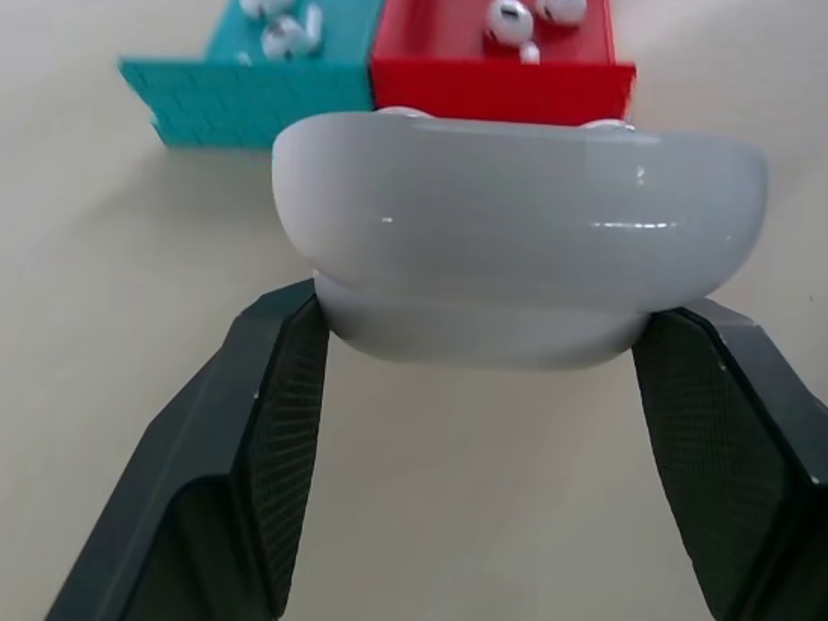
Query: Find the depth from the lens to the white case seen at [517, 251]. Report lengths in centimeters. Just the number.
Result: 7.2
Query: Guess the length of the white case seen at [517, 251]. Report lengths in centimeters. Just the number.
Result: 5.8
